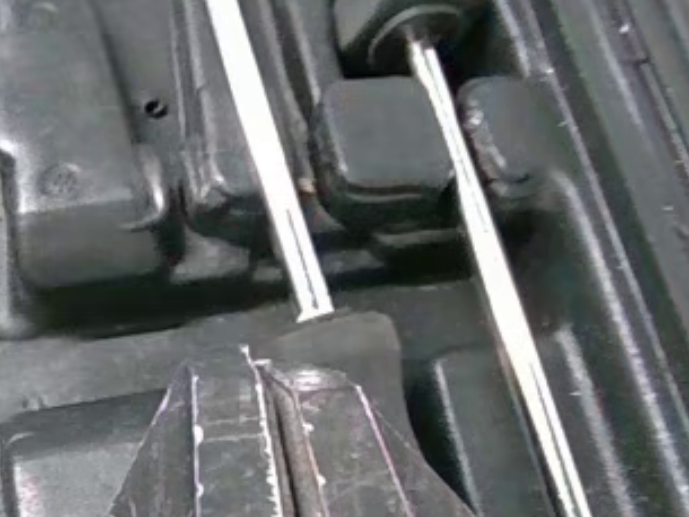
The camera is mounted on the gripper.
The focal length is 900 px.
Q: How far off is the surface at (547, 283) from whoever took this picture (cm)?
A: 14.0 cm
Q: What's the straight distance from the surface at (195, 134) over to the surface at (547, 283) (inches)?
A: 2.2 in
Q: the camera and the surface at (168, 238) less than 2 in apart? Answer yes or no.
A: no
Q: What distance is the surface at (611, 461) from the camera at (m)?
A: 0.129 m
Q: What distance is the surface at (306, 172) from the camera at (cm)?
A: 13.5 cm
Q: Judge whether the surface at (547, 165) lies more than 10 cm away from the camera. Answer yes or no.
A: yes
